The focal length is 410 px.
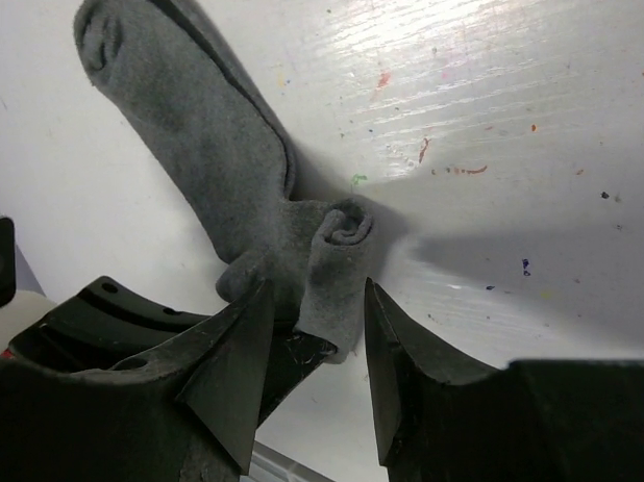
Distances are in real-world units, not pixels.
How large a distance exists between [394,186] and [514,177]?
0.141 ft

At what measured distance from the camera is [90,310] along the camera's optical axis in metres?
0.184

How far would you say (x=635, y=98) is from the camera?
0.323ft

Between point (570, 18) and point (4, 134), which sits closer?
point (570, 18)

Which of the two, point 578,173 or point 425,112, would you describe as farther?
point 425,112

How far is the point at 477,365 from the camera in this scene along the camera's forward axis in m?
0.075

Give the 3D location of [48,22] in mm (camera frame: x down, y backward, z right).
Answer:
(-136, -257, -170)

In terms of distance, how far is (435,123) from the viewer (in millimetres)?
133

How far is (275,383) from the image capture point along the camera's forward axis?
0.620ft

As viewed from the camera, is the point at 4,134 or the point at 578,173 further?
the point at 4,134

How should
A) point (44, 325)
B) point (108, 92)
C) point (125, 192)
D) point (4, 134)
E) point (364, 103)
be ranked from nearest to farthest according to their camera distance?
point (364, 103)
point (44, 325)
point (108, 92)
point (125, 192)
point (4, 134)

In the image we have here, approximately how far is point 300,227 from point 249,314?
0.070 metres

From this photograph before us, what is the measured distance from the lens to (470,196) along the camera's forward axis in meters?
0.136

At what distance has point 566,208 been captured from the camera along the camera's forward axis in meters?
0.119

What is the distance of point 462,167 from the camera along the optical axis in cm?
13.3

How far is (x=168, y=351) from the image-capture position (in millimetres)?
86

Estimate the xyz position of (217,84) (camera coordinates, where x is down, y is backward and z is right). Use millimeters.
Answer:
(-69, -182, -46)

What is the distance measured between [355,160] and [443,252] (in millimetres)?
48

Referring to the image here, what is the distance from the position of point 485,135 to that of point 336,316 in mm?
96

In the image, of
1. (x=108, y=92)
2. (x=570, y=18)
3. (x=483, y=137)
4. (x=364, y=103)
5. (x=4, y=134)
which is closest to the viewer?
(x=570, y=18)

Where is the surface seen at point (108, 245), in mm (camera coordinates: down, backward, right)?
(4, -353, -182)

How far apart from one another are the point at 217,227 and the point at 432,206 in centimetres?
12.5

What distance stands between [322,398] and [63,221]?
31.6 centimetres
